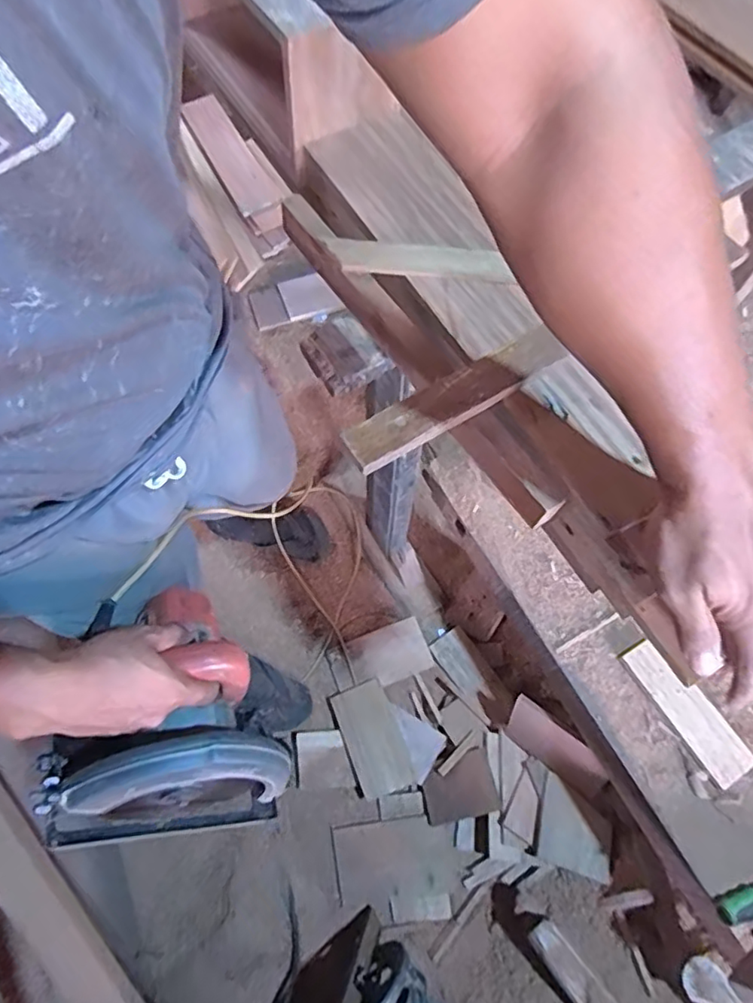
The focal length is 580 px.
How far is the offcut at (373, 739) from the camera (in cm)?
114.2
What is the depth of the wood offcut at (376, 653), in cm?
123.7
